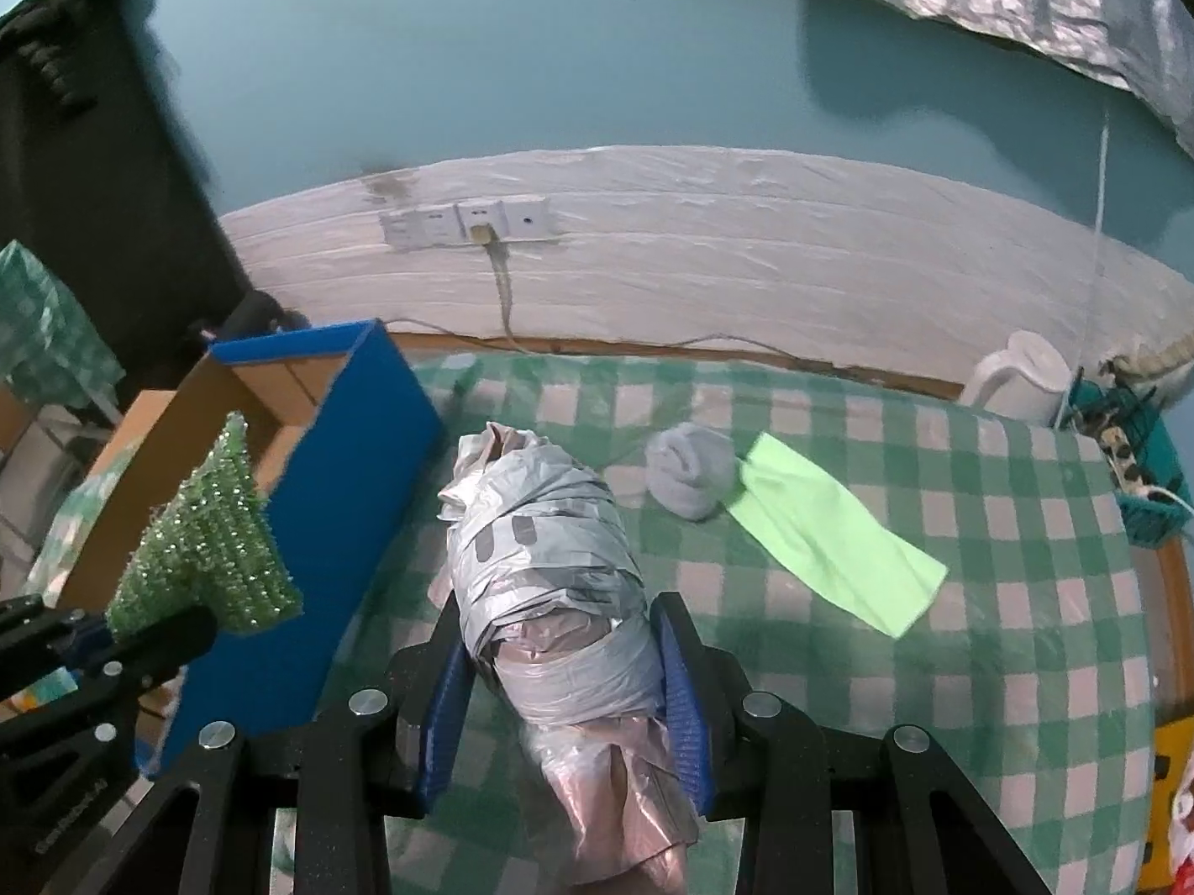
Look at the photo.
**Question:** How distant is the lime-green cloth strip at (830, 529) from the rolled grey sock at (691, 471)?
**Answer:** 4.0 inches

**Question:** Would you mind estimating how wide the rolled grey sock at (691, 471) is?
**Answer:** 2.4 inches

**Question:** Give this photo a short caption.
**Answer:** Gripper holding a tape-wrapped bundle over a checked cloth

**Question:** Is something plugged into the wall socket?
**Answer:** Yes, a plug with a cable is in one of the wall sockets.

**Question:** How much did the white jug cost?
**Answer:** The photo can't show what the jug cost.

